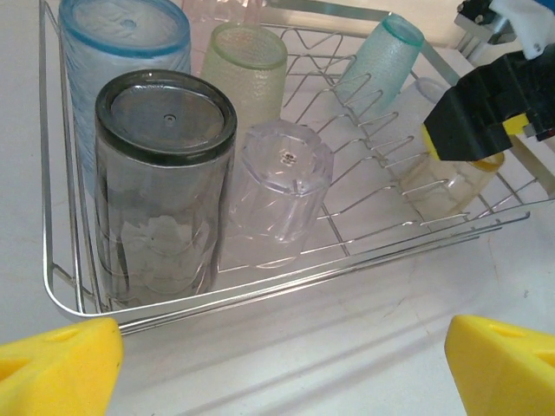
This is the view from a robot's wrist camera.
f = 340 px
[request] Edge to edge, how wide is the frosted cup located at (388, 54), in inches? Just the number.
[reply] 2.7
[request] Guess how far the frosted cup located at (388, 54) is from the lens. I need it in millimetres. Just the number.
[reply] 385
